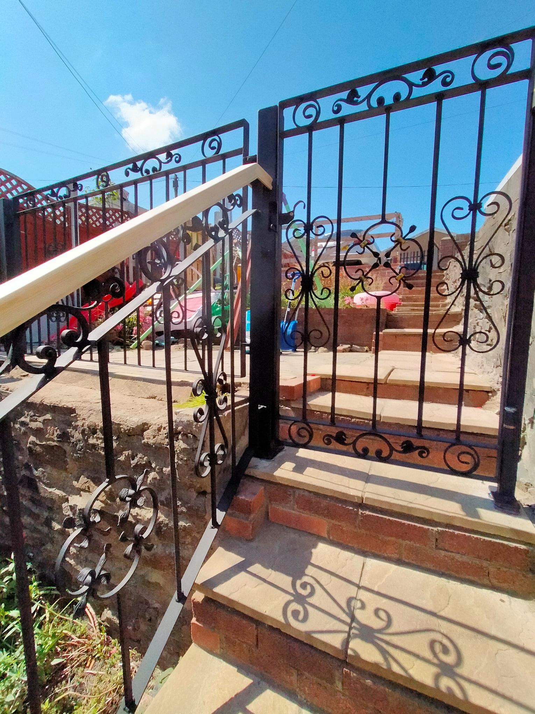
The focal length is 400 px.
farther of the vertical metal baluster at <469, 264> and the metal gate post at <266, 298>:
metal gate post
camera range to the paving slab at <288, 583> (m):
0.925
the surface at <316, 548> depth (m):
1.011
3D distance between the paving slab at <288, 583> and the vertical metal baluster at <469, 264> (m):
0.867
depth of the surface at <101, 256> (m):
0.658
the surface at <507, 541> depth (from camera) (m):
0.877
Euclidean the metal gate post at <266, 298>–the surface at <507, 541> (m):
0.827
